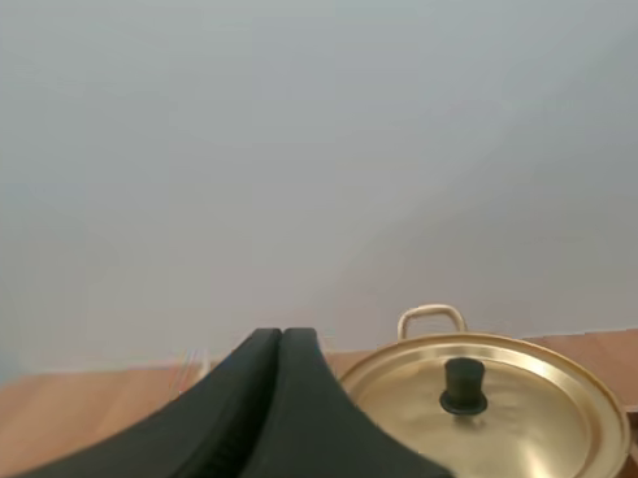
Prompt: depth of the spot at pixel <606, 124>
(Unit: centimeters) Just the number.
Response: 43.5

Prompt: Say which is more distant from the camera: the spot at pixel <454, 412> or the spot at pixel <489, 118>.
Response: spot at pixel <489, 118>

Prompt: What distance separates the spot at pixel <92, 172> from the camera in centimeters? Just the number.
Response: 47.2

